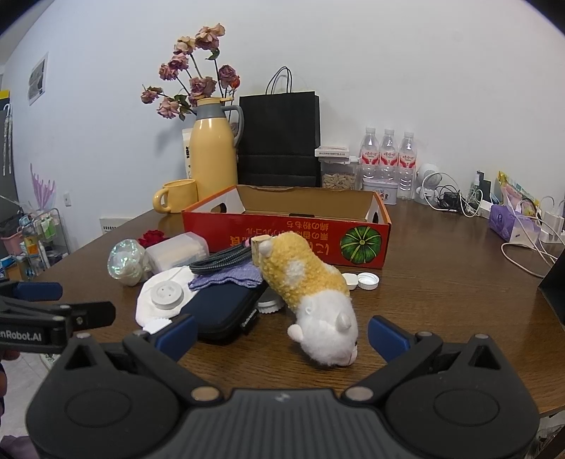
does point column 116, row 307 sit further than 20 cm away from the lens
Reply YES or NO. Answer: YES.
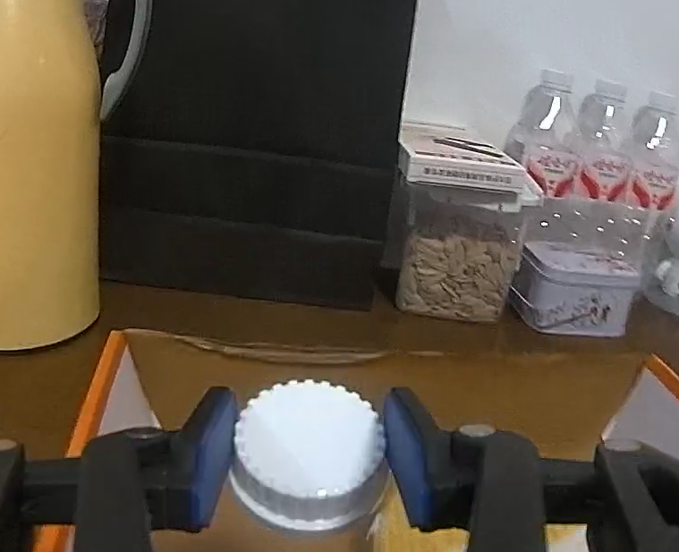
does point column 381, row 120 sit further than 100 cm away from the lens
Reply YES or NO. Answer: NO.
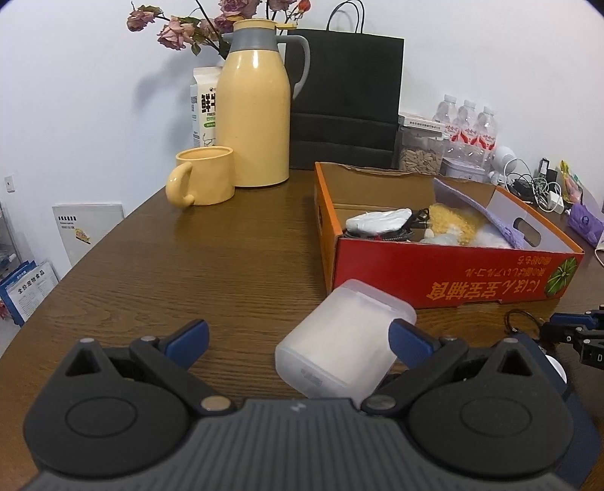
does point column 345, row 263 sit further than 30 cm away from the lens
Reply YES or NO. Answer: NO.
